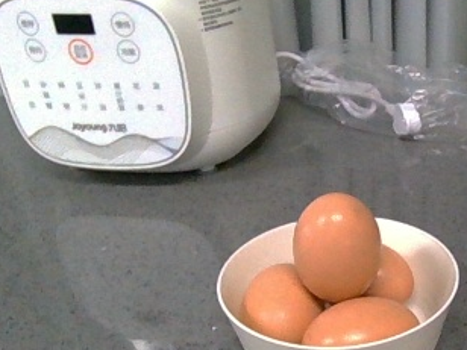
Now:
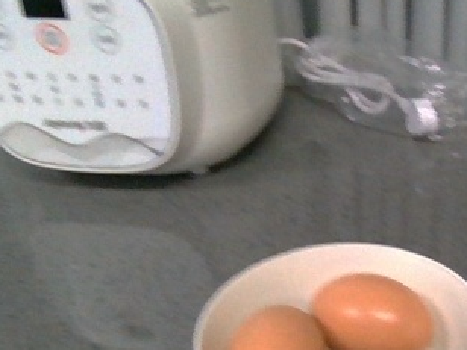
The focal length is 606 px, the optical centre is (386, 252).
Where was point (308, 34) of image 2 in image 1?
[303, 48]
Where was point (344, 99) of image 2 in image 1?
[336, 105]
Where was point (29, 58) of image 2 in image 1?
[60, 69]
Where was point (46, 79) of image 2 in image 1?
[74, 87]
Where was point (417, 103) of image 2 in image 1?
[402, 107]
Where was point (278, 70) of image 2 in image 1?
[276, 79]
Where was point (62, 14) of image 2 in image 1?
[90, 30]
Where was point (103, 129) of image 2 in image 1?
[124, 130]
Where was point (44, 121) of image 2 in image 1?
[72, 125]
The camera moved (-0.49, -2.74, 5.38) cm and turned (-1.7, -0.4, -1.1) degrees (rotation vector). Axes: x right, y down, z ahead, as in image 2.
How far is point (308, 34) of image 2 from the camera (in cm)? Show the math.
In image 1: (303, 48)
Lens distortion: small
Corrected for the turn = (303, 48) rotated by (1.7, 0.4, 1.1) degrees = (311, 26)
Disparity in y = 26 - 34 = -8 px, too small to triangulate
Depth by eye ≈ 66.2 cm
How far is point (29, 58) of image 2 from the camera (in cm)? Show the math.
In image 1: (60, 69)
Lens distortion: small
Corrected for the turn = (60, 69) rotated by (1.7, 0.4, 1.1) degrees = (66, 44)
Disparity in x = 66 - 29 = 37 px
Pixels from centre = 66 - 386 = -320 px
Depth = (focal length * move right - pixels from centre * move ahead) / disparity = (606 * (-0.49) - (-320) * 5.38) / 37 = (-296.94 - (-1721.6)) / 37 = 1424.66 / 37 = 38.5 cm
